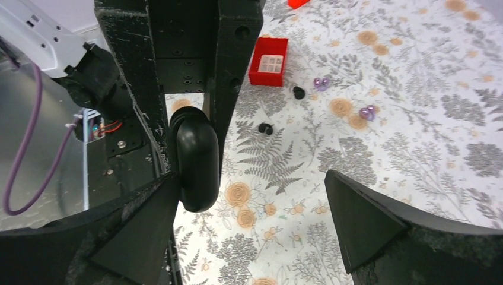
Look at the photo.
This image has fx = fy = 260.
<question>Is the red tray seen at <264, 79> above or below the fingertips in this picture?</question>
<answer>above</answer>
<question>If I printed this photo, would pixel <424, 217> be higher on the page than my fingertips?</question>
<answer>no</answer>
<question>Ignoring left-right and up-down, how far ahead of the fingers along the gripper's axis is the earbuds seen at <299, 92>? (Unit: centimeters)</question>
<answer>29.8 cm</answer>
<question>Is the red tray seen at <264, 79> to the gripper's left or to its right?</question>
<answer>right</answer>
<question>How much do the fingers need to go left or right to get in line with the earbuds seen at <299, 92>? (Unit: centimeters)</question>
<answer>right: 8.4 cm</answer>
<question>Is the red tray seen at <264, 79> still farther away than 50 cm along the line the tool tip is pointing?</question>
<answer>no</answer>
